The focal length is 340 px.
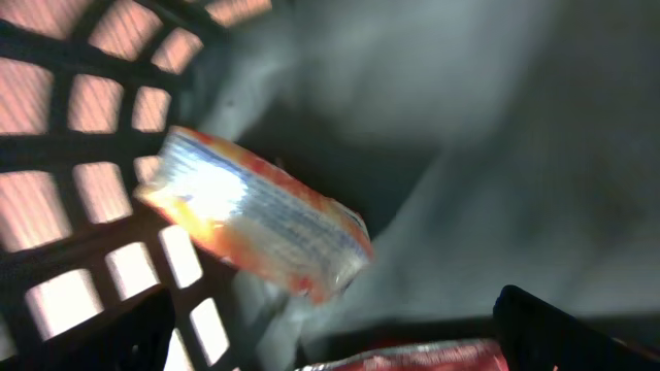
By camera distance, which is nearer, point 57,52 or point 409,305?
point 57,52

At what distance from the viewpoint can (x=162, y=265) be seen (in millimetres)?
126

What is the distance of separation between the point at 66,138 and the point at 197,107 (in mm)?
55

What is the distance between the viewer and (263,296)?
0.162 m

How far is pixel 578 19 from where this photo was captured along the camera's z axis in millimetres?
124

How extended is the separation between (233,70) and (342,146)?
57mm

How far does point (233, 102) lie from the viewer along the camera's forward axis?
0.148 metres

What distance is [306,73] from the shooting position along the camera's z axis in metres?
0.142

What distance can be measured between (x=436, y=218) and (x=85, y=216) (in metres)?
0.129

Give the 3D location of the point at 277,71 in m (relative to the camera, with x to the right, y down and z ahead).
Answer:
(-0.024, -0.049, 0.143)

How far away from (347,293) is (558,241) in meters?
0.094

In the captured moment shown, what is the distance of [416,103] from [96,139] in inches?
4.60

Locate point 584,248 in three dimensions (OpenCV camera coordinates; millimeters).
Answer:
(104, 26, 138)

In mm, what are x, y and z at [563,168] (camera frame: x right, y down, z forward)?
(93, -7, 134)

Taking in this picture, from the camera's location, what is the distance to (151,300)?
0.280 feet

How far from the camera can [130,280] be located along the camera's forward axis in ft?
0.369

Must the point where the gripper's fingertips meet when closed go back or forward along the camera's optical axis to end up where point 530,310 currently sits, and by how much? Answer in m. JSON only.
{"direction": "back", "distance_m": 0.017}

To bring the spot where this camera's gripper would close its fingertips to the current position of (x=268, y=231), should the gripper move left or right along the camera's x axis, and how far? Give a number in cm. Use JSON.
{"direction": "left", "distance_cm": 1.8}

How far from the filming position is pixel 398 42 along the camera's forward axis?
0.442ft

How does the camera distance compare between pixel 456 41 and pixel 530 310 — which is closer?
pixel 530 310

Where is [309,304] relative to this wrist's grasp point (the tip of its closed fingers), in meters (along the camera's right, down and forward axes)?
(-0.010, 0.023, 0.066)

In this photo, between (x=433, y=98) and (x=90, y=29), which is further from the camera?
(x=433, y=98)

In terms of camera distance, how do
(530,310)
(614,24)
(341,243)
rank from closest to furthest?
(530,310) → (341,243) → (614,24)

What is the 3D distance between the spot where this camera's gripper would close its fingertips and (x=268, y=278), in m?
0.023

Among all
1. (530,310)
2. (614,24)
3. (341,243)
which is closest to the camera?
(530,310)

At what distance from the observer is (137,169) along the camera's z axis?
123 millimetres

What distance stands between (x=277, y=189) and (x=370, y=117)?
0.061 m
